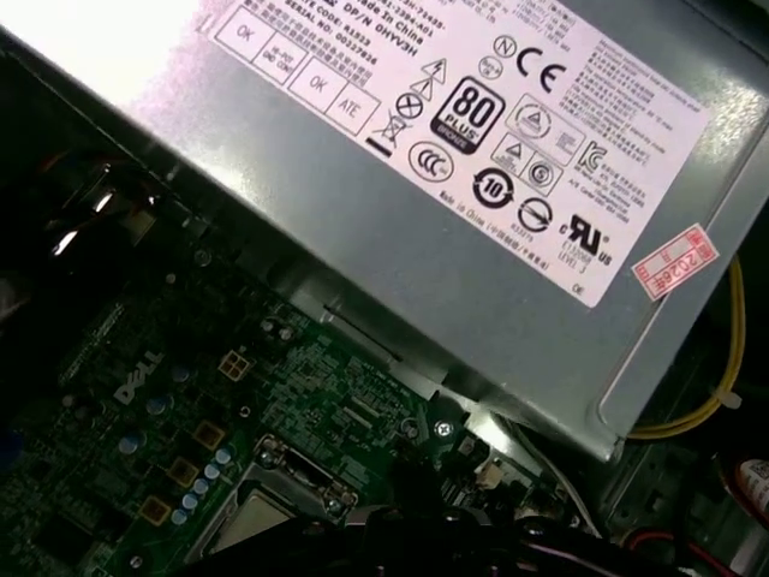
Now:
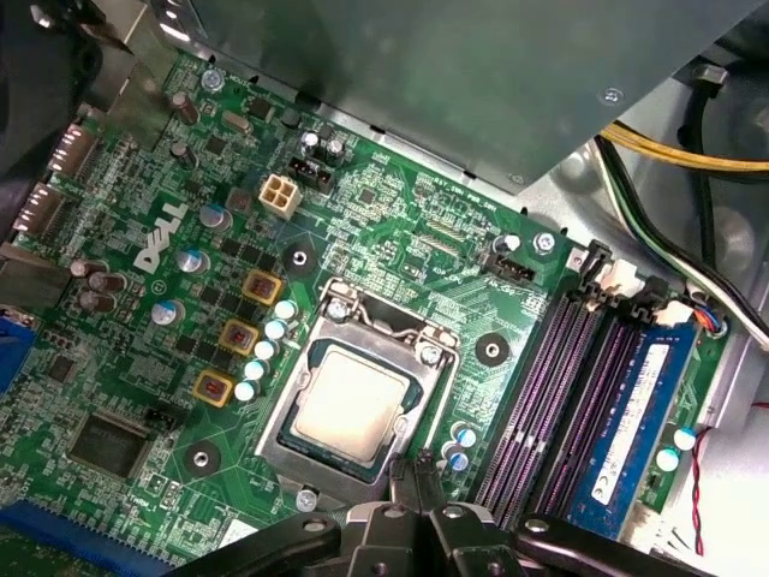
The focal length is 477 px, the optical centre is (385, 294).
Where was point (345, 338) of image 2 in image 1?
[268, 483]
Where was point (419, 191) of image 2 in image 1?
[350, 372]
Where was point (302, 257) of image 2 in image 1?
[246, 411]
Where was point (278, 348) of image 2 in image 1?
[213, 483]
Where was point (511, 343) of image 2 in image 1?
hidden
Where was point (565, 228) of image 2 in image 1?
[467, 413]
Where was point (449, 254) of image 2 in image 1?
[365, 426]
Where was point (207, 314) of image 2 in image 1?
[163, 444]
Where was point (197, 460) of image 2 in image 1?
[133, 562]
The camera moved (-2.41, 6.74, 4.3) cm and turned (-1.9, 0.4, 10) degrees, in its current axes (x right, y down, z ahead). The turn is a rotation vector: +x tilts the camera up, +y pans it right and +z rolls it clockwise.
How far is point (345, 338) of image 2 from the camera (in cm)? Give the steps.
Match in image 1: (268, 483)
Lens distortion: small
With the camera's turn undone = (268, 483) rotated by (1.9, -0.4, -10) degrees = (299, 483)
Parallax in y = 483 - 338 = 145 px
Pixels from centre = 483 - 294 = 189 px
Depth = (focal length × move down - pixels from centre × move ahead) / parallax = (477 × 6.74 - 189 × 4.3) / 145 = (3214.98 - 812.7) / 145 = 2402.28 / 145 = 16.6 cm
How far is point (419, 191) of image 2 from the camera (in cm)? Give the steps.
Match in image 1: (350, 372)
Lens distortion: small
With the camera's turn undone = (350, 372) rotated by (1.9, -0.4, -10) degrees = (359, 361)
Parallax in y = 361 - 191 = 170 px
Pixels from centre = 361 - 294 = 67 px
Depth = (focal length × move down - pixels from centre × move ahead) / parallax = (477 × 6.74 - 67 × 4.3) / 170 = (3214.98 - 288.1) / 170 = 2926.88 / 170 = 17.2 cm
